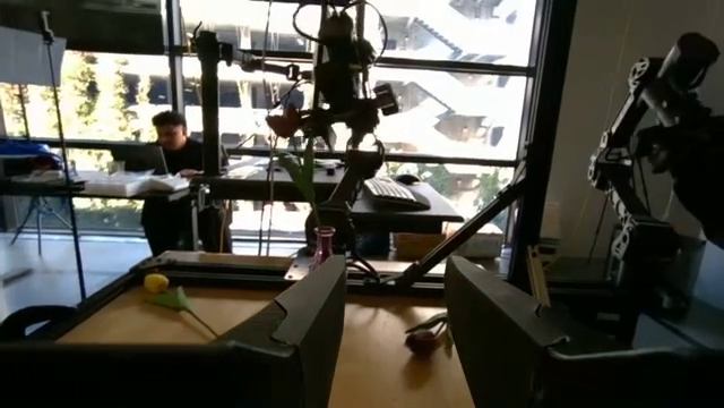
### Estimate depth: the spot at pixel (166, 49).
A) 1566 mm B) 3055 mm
B) 3055 mm

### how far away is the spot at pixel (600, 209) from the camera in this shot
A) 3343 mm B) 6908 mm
A) 3343 mm

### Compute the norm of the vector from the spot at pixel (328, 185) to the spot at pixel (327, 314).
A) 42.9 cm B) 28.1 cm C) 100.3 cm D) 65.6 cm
C) 100.3 cm

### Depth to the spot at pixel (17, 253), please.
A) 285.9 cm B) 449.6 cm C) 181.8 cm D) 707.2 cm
A) 285.9 cm

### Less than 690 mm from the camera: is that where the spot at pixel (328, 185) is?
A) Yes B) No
B) No

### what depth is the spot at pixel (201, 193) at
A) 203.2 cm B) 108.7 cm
B) 108.7 cm

